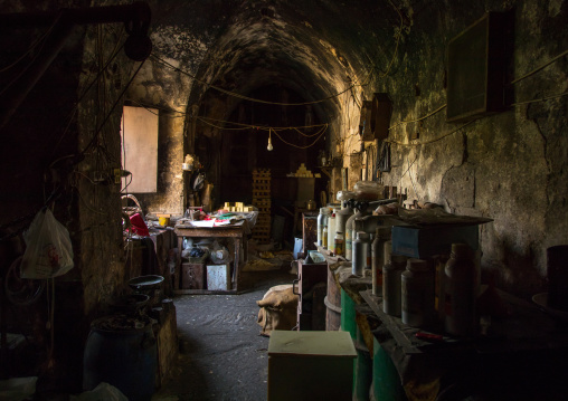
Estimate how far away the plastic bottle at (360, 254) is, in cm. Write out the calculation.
Endpoints: (361, 231), (360, 276)
Actual span: about 37.9 cm
Apparent span = sqrt((361 - 360)^2 + (276 - 231)^2) = 45 px
Focal length: about 370 px
Depth = focal length * actual span / apparent span = 370 * 37.9 / 45 = 311.6 cm
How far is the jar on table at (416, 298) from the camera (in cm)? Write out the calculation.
Endpoints: (417, 259), (419, 328)
Actual span: about 34.2 cm
Apparent span = sqrt((419 - 417)^2 + (328 - 259)^2) = 69 px
Depth = focal length * actual span / apparent span = 370 * 34.2 / 69 = 183.4 cm
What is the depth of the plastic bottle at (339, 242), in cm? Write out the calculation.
Endpoints: (339, 232), (338, 255)
Actual span: about 25.9 cm
Apparent span = sqrt((339 - 338)^2 + (255 - 232)^2) = 23 px
Depth = focal length * actual span / apparent span = 370 * 25.9 / 23 = 416.7 cm
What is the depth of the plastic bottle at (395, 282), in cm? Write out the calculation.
Endpoints: (395, 254), (389, 315)
Actual span: about 33.8 cm
Apparent span = sqrt((395 - 389)^2 + (315 - 254)^2) = 61 px
Depth = focal length * actual span / apparent span = 370 * 33.8 / 61 = 205.0 cm
